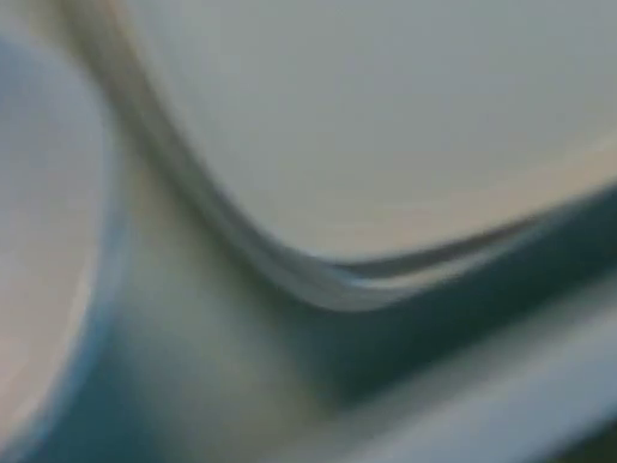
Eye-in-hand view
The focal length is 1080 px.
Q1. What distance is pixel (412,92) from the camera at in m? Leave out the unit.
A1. 0.361

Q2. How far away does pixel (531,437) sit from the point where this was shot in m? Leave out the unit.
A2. 0.218

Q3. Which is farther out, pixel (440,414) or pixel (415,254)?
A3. pixel (415,254)

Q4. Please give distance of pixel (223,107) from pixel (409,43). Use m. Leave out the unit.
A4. 0.070

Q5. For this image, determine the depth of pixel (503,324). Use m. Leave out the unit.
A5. 0.395

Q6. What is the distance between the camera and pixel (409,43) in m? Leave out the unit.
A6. 0.368

